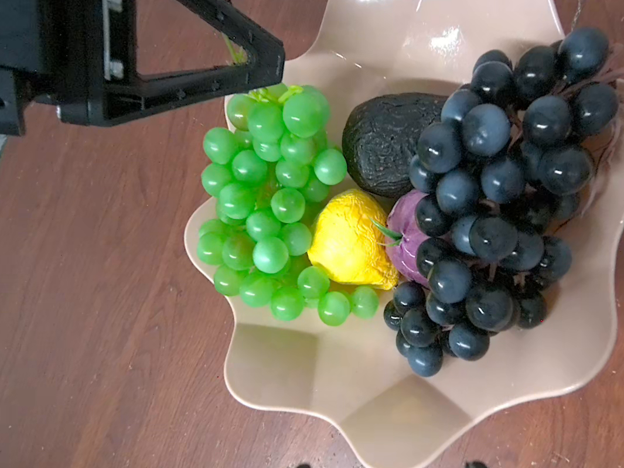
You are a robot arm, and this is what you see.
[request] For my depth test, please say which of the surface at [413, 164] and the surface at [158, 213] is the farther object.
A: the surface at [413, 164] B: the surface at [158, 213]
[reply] B
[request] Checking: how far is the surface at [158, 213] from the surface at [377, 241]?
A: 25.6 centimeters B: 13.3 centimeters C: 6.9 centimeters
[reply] A
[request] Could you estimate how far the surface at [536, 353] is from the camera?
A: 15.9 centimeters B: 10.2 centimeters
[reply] A
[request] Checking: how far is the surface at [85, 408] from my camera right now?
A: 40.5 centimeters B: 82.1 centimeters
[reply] A
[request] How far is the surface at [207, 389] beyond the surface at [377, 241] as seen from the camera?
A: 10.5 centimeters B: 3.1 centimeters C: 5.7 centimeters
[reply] A
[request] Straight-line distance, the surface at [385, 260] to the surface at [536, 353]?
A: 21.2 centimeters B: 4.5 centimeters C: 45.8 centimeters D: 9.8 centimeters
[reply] D
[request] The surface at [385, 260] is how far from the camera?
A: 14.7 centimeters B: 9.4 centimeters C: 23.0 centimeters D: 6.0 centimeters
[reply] C
